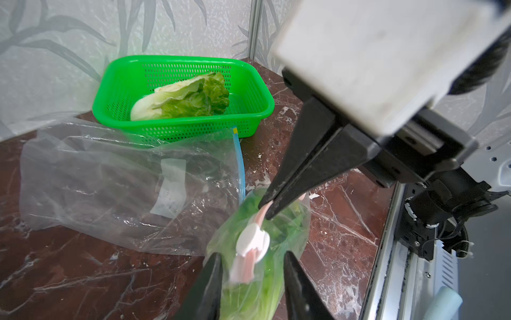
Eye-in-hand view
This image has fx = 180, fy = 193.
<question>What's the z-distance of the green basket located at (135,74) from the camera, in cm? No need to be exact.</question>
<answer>Approximately 48 cm</answer>
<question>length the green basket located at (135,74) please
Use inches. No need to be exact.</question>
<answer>Approximately 15 in</answer>
